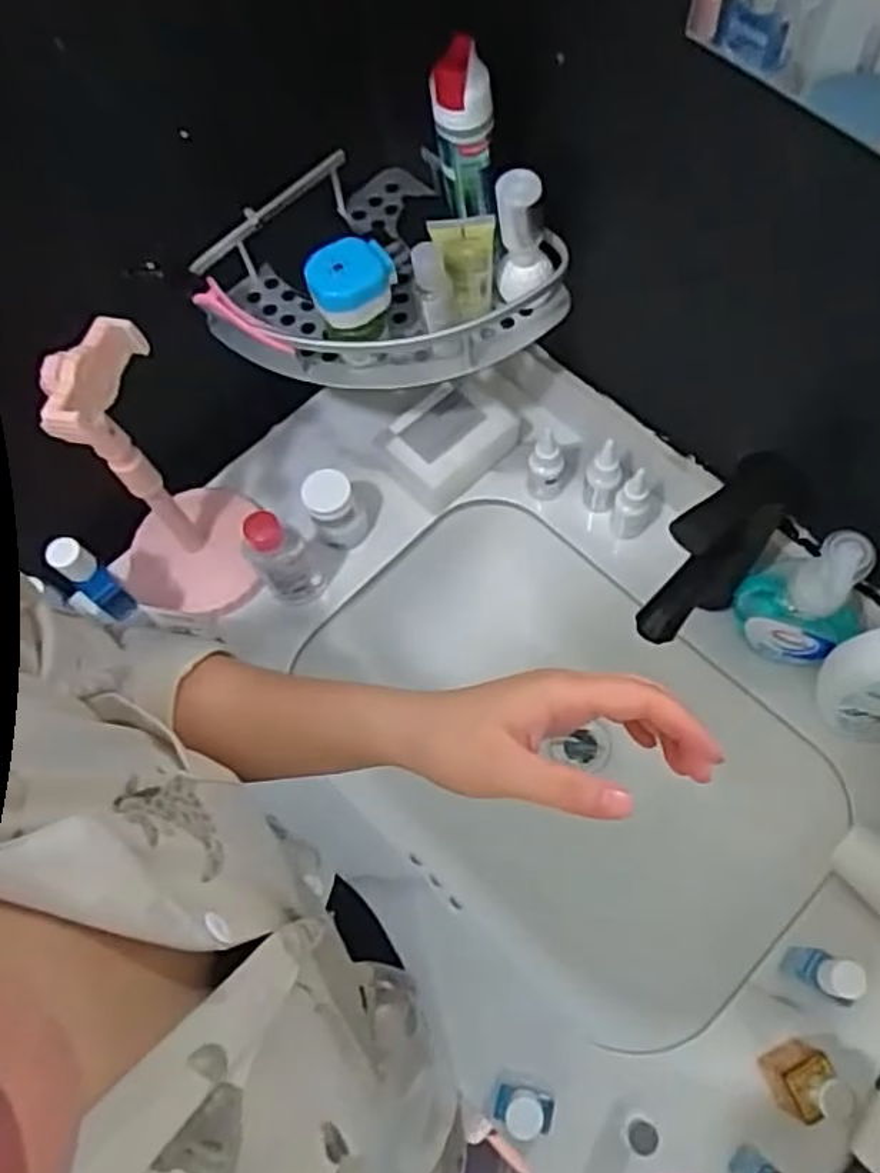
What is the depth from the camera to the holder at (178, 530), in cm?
59.0
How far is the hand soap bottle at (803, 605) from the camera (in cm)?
61.5
